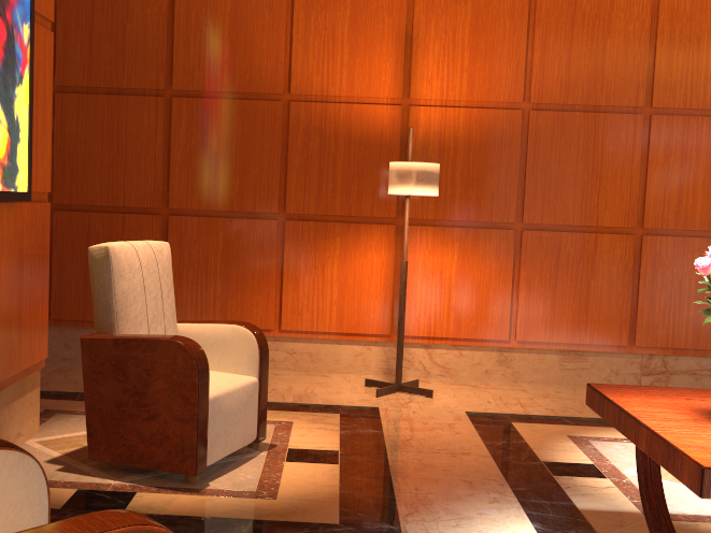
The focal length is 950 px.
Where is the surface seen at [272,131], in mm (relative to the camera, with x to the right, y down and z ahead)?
(-560, -910, 6424)

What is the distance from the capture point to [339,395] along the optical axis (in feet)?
19.1

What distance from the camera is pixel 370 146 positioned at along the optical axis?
6441 millimetres

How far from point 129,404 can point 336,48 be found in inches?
130

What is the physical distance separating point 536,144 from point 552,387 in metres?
1.63

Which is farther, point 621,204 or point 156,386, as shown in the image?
point 621,204

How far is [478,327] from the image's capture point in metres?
6.54

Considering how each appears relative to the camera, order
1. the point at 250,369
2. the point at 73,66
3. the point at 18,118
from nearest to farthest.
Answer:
the point at 18,118, the point at 250,369, the point at 73,66

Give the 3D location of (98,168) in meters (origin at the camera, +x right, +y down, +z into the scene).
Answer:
(-1.75, -0.67, 6.42)

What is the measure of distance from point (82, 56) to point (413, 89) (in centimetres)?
225

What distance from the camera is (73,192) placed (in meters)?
6.43

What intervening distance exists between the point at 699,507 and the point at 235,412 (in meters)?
1.96

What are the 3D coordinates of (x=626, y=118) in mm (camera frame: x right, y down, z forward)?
(1792, -980, 6458)

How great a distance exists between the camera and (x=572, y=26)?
21.0 ft

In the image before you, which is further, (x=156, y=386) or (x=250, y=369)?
(x=250, y=369)

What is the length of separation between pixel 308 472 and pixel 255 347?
64 centimetres

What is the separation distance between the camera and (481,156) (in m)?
6.46

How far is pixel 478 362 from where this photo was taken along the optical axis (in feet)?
21.7

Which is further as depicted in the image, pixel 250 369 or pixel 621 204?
pixel 621 204

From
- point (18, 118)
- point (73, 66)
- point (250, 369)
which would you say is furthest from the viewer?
point (73, 66)

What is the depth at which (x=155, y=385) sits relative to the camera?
386 cm

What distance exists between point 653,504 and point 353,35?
3.97 metres

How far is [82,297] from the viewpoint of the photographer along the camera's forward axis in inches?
255
